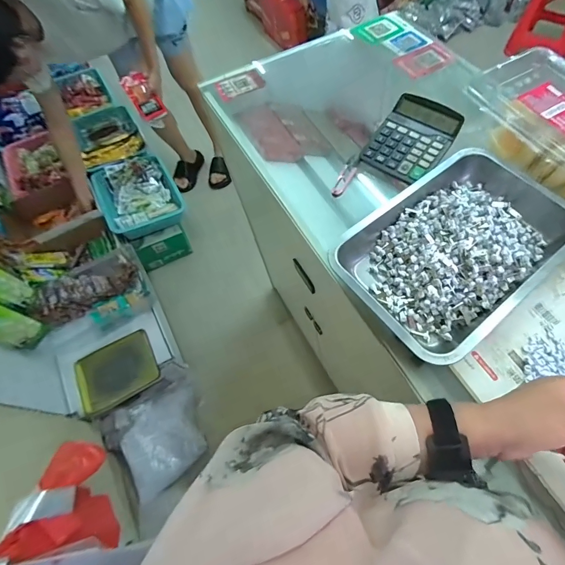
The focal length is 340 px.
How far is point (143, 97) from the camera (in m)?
1.186
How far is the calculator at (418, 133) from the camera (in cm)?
56.4
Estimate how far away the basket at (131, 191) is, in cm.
146.0
